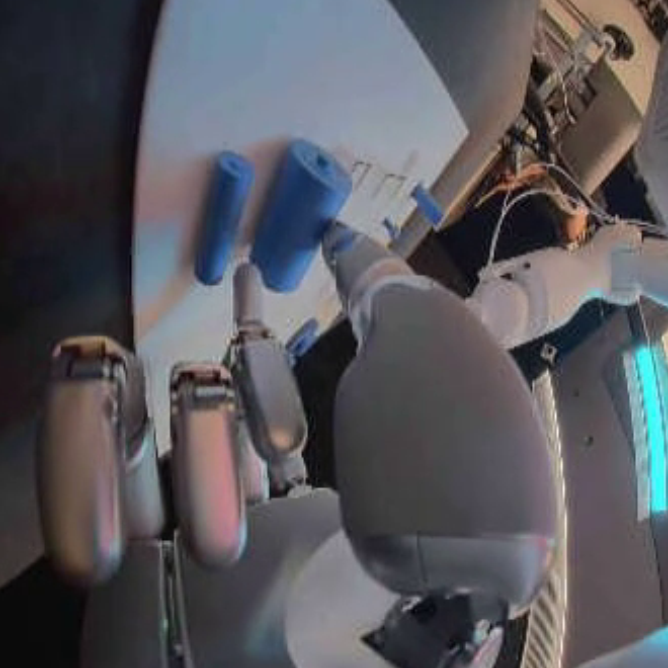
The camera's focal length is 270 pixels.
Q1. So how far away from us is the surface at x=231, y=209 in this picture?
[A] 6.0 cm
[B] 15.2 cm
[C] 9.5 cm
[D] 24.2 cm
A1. C

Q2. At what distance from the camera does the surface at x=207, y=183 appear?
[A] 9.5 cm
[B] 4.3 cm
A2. A

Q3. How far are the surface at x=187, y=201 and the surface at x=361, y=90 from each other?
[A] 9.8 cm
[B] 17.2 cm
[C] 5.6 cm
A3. A

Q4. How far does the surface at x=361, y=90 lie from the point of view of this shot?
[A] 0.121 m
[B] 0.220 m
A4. A

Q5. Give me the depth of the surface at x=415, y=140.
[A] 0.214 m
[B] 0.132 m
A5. A

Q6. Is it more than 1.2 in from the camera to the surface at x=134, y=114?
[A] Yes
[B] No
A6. A

